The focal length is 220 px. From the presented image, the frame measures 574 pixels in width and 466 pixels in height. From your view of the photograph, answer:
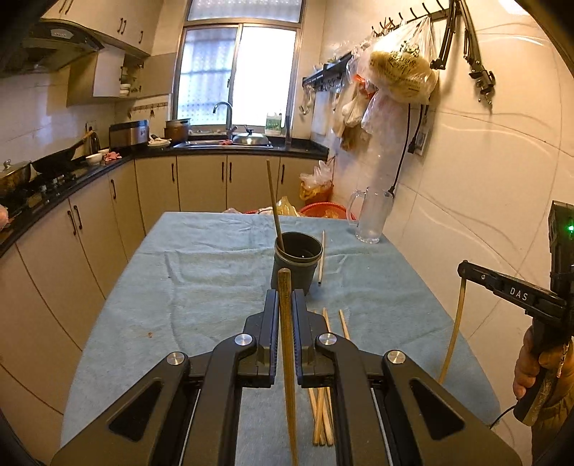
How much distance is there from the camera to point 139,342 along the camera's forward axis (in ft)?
0.842

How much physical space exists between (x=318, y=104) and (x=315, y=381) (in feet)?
6.146

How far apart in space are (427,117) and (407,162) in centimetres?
19.5

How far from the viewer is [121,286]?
34.1 cm

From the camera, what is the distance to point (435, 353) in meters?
0.292

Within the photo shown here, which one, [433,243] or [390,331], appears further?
[433,243]

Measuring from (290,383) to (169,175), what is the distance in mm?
1619

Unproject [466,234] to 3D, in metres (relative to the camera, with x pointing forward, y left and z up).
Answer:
(0.451, -0.493, 0.011)

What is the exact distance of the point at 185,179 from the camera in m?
1.424

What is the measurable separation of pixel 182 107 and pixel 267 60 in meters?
0.920

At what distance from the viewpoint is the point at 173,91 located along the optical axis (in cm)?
151.3

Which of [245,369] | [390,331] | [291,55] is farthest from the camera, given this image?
[291,55]

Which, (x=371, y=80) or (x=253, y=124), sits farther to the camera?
(x=253, y=124)

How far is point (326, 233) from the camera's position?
2.087ft

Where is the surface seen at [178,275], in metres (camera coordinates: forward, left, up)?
(0.404, 0.215, -0.073)

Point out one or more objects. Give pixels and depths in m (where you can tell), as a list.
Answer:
- cloth-covered table (201, 287): 0.387 m
- glass mug (371, 215)
- bamboo chopstick (288, 341)
- red basket (328, 210): 1.098 m
- dark holder cup (295, 269)

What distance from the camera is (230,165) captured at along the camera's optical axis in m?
1.435

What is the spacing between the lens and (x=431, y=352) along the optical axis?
296mm
